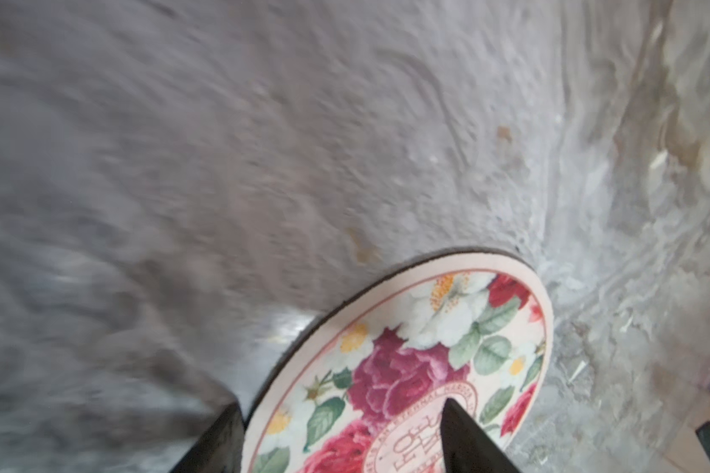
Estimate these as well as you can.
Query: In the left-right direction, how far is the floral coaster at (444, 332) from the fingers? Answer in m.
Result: 0.041 m right
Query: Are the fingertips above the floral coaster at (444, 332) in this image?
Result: no
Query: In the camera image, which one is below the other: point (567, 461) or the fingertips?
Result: point (567, 461)
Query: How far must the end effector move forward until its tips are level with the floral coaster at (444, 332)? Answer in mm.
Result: 28 mm
